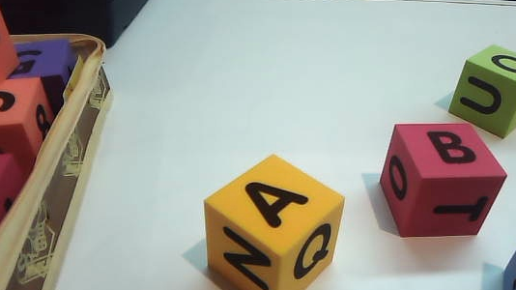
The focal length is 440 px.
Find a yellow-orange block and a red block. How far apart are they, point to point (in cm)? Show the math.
Yellow-orange block: pixel (273, 230), depth ≈ 19.8 cm
Red block: pixel (442, 178), depth ≈ 23.9 cm
Gap across the image ≈ 9.1 cm
Depth gap = 23.9 - 19.8 = 4.1 cm
Total distance = √(gap across the image² + depth gap²) = √(9.1² + 4.1²) = 10.0 cm
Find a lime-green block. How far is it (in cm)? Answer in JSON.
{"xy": [497, 88], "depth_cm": 34.7}
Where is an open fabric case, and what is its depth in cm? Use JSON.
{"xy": [41, 190], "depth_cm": 20.9}
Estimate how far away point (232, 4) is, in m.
0.537
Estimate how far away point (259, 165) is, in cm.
23.2
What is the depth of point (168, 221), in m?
0.263
